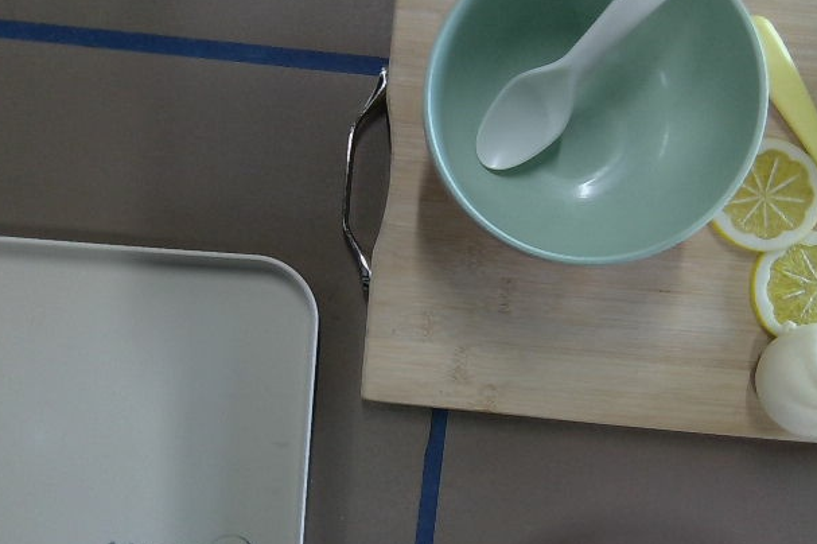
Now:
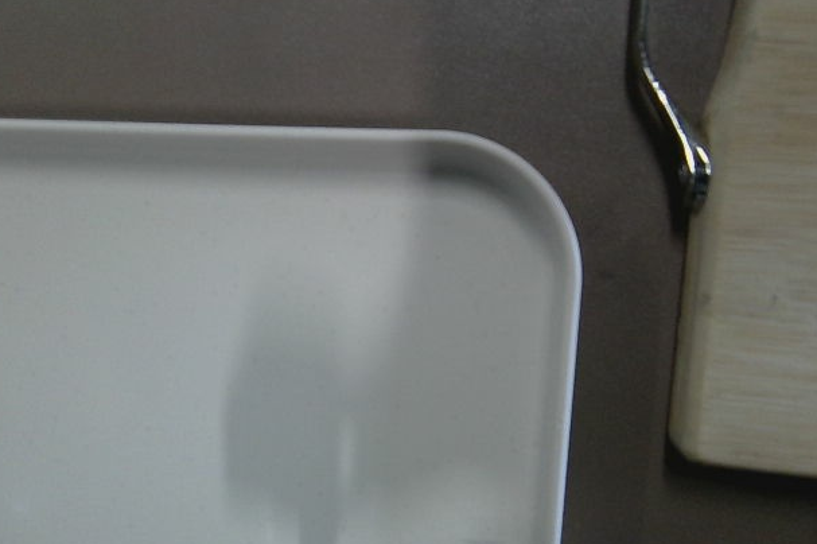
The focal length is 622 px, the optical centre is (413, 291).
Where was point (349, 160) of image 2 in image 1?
[216, 262]
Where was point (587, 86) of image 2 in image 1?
[326, 234]
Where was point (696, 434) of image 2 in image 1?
[365, 388]
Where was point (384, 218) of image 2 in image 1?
[233, 290]
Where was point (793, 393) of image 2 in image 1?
[402, 370]
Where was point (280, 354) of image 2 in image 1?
[181, 356]
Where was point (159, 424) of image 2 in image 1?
[117, 392]
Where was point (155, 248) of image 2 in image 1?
[116, 302]
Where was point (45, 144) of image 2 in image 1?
[55, 248]
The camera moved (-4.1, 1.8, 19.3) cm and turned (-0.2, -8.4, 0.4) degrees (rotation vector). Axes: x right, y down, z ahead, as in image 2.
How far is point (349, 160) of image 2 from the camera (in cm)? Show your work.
In image 1: (216, 262)
Lens distortion: small
Corrected for the turn = (216, 262) rotated by (0.2, 8.4, -0.4) degrees = (312, 262)
Shift in y = 262 - 160 = 102 px
Pixels from centre = 262 - 291 = -29 px
Depth = (focal length * move down - pixels from centre * move ahead) / shift = (622 * 1.8 - (-29) * 19.3) / 102 = (1119.6 - (-559.7)) / 102 = 1679.3 / 102 = 16.5 cm
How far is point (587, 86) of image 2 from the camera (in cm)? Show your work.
In image 1: (326, 234)
Lens distortion: small
Corrected for the turn = (326, 234) rotated by (0.2, 8.4, -0.4) degrees = (417, 233)
Shift in x = 417 - 587 = -170 px
Pixels from centre = 417 - 413 = 4 px
Depth = (focal length * move right - pixels from centre * move ahead) / shift = (622 * (-4.1) - 4 * 19.3) / (-170) = (-2550.2 - 77.2) / (-170) = -2627.4 / (-170) = 15.5 cm
